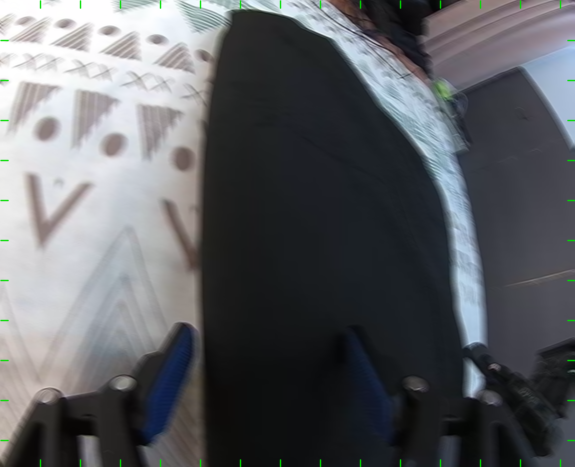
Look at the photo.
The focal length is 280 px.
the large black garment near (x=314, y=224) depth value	15cm
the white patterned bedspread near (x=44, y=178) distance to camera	10cm
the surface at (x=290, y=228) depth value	14cm
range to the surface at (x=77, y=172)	12cm
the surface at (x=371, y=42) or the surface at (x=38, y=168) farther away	the surface at (x=371, y=42)
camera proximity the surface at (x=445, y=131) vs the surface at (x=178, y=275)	the surface at (x=178, y=275)
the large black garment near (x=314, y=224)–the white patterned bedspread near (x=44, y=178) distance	15cm
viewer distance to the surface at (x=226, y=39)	19cm
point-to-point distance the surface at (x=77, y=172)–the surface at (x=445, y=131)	101cm
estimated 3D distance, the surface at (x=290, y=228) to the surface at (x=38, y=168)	14cm
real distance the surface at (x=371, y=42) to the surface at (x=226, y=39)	56cm
